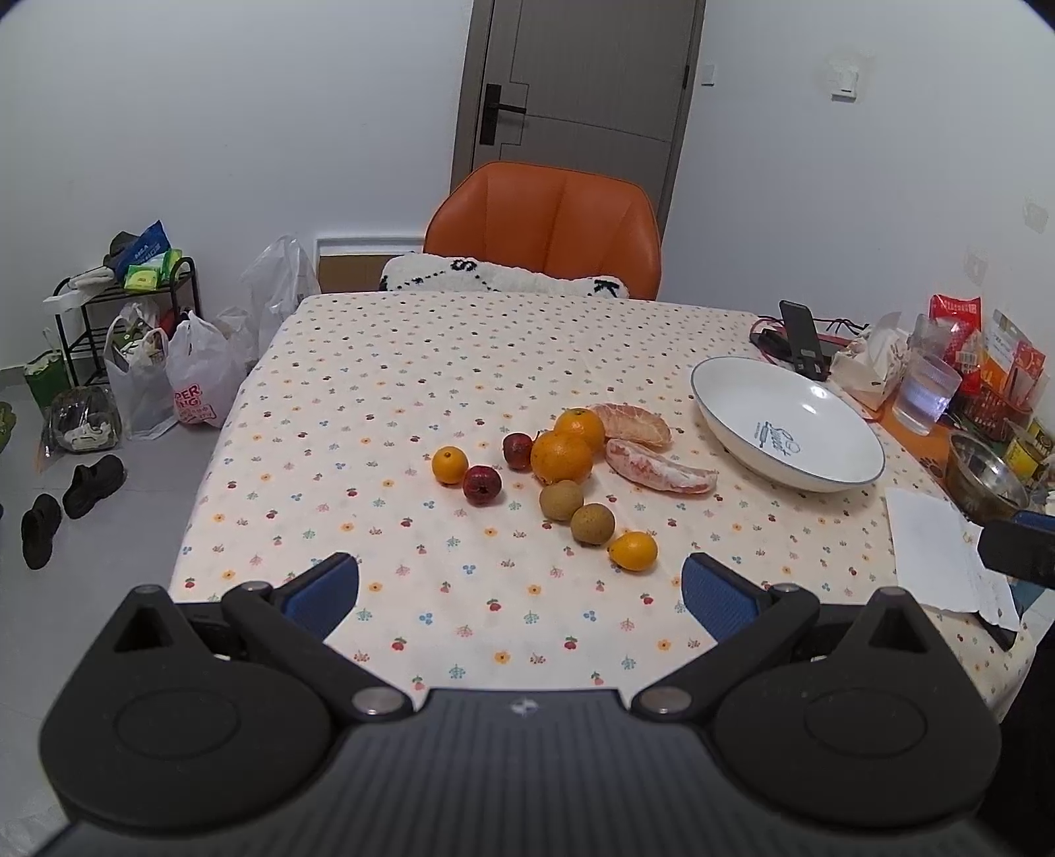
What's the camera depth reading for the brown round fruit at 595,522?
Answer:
11.5 in
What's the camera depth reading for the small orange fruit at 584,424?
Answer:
14.1 in
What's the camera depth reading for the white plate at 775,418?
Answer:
18.1 in
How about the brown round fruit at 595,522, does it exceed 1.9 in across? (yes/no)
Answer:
No
